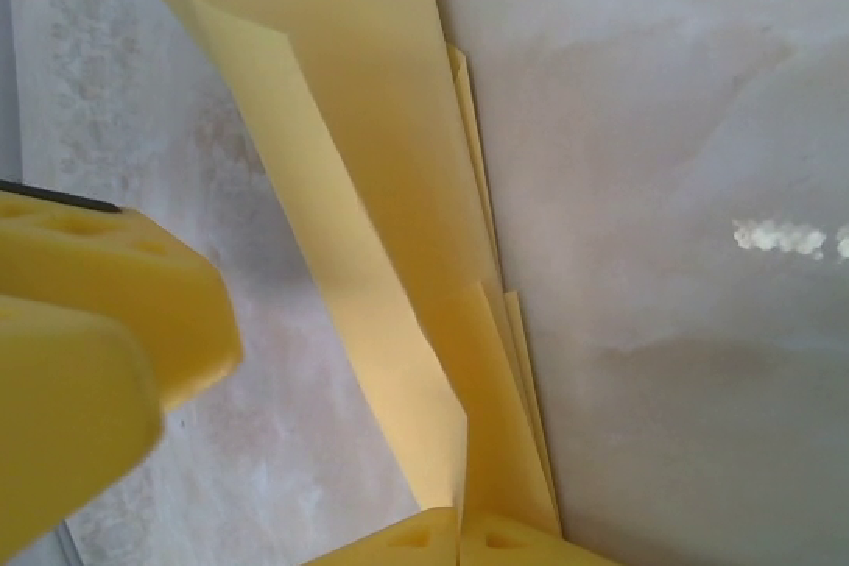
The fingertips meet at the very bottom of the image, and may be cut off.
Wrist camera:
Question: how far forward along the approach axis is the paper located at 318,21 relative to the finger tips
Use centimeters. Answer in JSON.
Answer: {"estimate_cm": 3.9}

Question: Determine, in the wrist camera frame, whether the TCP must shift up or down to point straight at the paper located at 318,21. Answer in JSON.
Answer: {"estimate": "up"}

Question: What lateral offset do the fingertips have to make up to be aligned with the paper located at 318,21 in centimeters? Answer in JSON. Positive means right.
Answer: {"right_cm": -2.3}

